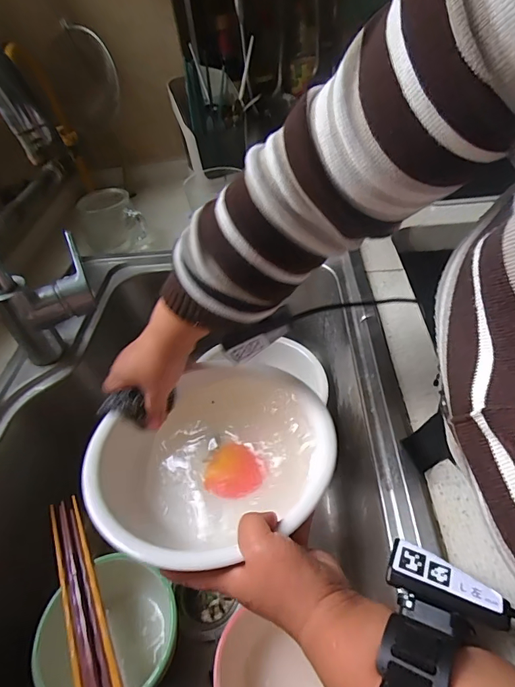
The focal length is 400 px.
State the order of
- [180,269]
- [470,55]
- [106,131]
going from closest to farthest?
[470,55]
[180,269]
[106,131]

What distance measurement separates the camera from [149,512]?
37.5 centimetres

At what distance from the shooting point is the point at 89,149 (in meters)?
0.771

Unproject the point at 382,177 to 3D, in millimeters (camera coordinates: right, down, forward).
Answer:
(66, -87, 209)

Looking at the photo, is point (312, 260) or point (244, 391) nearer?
point (312, 260)

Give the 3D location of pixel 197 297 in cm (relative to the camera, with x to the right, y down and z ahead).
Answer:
(-4.5, -3.5, 30.0)

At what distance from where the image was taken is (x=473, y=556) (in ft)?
0.970

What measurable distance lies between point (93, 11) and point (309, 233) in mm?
718

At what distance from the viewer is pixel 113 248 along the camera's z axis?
67.5cm

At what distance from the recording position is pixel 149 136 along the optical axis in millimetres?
792

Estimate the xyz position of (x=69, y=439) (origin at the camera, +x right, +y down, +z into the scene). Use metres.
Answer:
(-0.250, 0.128, 0.528)

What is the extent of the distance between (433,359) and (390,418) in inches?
3.73

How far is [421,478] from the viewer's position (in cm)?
33.4

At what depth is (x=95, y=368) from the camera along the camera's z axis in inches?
21.64

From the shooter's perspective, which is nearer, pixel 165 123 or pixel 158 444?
pixel 158 444

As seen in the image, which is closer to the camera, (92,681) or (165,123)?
(92,681)

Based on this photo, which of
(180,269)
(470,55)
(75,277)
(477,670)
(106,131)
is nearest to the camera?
(470,55)

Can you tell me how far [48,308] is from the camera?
45.4 centimetres

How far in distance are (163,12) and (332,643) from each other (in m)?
0.950

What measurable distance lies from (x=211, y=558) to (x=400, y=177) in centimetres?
27.0

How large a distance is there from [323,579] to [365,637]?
37 millimetres

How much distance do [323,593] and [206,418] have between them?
0.217 meters

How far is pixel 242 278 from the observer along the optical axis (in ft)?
0.976
